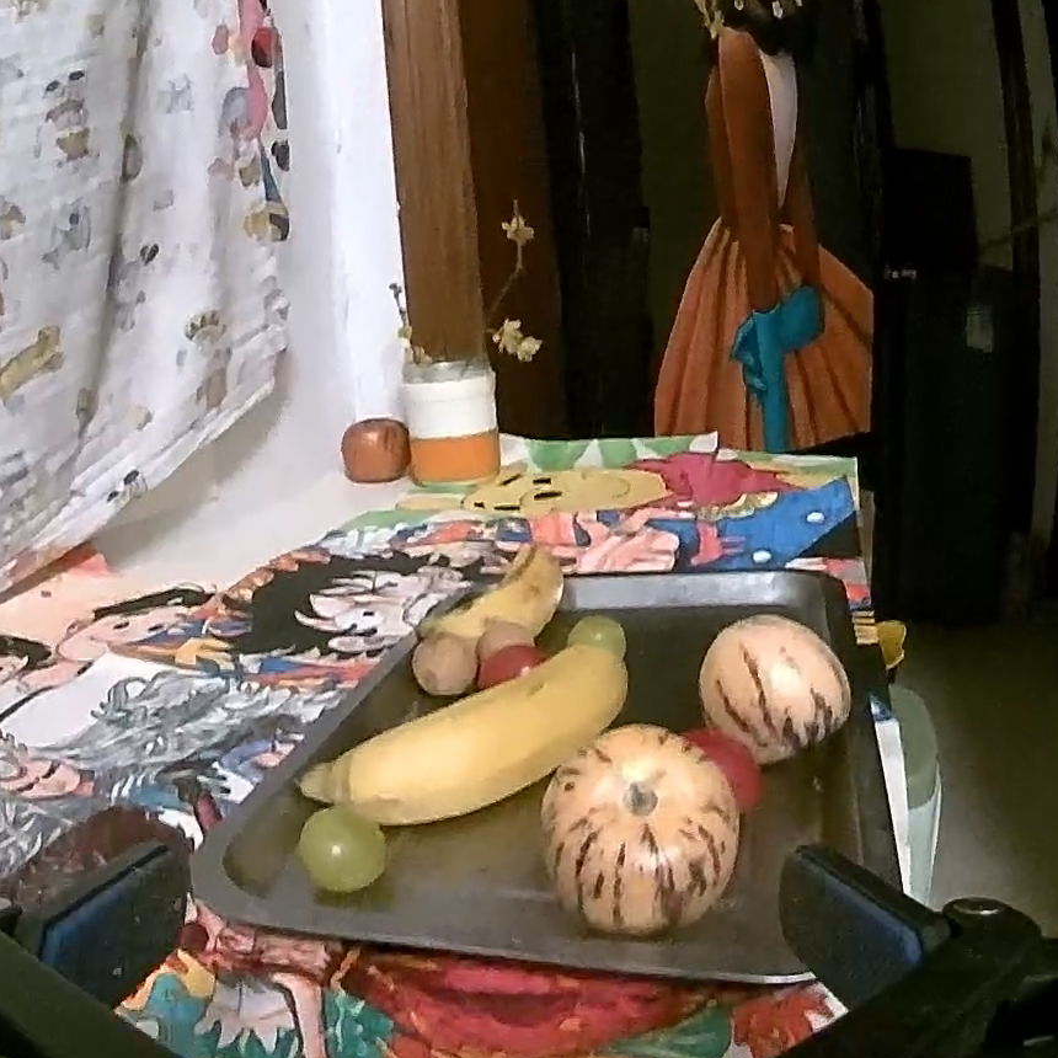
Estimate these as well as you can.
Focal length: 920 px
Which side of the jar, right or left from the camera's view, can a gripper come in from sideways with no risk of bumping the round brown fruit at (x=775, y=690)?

left

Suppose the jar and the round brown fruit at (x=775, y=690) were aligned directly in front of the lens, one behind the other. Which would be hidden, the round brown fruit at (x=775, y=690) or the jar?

the jar

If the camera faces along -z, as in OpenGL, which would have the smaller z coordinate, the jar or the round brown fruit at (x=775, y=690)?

the jar

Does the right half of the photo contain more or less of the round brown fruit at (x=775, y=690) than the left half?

more

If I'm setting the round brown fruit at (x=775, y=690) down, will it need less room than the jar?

yes

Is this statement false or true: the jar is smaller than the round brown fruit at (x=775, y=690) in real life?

false

